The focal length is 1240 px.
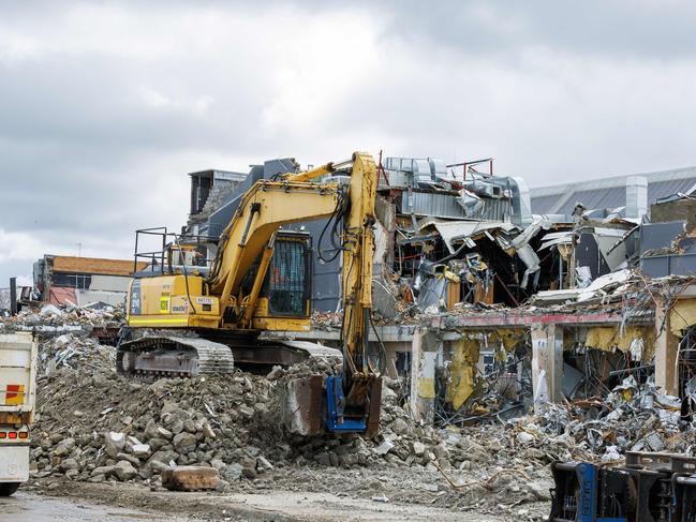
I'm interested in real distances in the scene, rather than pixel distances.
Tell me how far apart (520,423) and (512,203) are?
23509 millimetres

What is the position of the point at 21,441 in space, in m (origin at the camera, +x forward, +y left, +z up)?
(15.49, 4.06, -2.24)

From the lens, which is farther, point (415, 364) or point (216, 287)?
point (415, 364)

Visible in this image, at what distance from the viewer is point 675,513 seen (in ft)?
36.2

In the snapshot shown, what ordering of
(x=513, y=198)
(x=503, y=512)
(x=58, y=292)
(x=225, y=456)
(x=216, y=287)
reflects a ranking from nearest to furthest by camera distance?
1. (x=503, y=512)
2. (x=225, y=456)
3. (x=216, y=287)
4. (x=513, y=198)
5. (x=58, y=292)

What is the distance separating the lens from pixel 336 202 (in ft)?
60.3

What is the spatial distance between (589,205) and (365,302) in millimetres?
39274

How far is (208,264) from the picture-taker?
2312 cm

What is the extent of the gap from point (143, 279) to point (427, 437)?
20.6 feet

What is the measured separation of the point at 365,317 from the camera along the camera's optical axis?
1772 cm

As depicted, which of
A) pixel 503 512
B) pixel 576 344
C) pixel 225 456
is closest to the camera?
pixel 503 512

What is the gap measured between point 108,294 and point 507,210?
92.0 feet

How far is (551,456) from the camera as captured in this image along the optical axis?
2102cm

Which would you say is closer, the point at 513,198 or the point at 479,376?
the point at 479,376

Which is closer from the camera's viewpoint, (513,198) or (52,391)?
(52,391)

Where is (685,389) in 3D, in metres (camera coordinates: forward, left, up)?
(25.89, -7.03, -2.68)

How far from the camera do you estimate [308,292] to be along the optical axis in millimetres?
22234

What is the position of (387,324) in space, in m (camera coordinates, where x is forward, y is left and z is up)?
(39.31, -1.25, -2.00)

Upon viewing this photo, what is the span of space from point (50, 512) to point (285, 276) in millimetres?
8317

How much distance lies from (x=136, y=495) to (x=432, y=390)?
2010cm

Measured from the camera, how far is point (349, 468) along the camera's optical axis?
18734 millimetres

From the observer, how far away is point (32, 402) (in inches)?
615

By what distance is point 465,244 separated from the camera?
4316 centimetres
